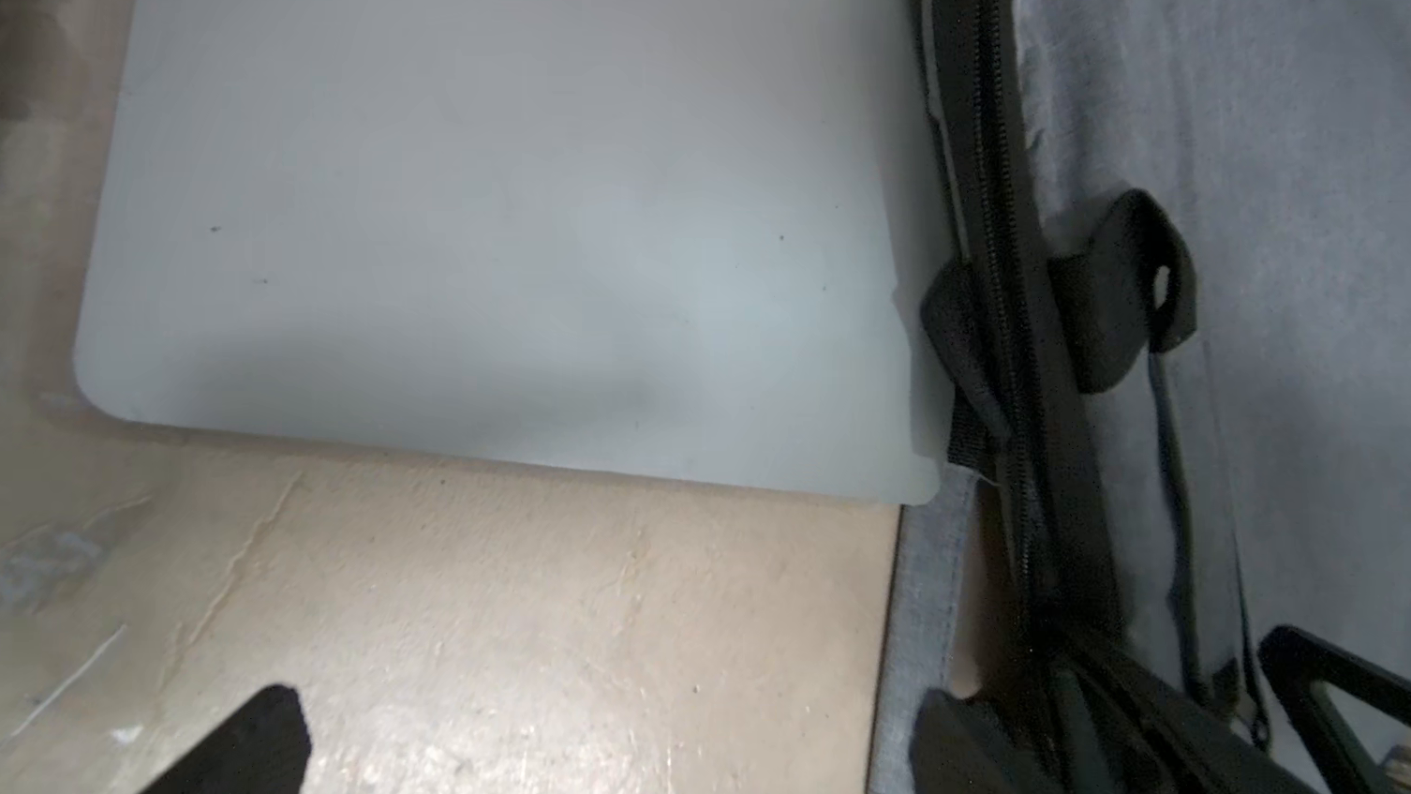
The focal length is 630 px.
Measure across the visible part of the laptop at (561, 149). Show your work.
Physical size: about 19.4 cm
Endpoints: (113, 134), (933, 162)
Size in the image = sqrt((933 - 113)^2 + (162 - 134)^2) = 820 px
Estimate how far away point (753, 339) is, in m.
0.16
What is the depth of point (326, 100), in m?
0.12
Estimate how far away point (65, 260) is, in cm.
11.3
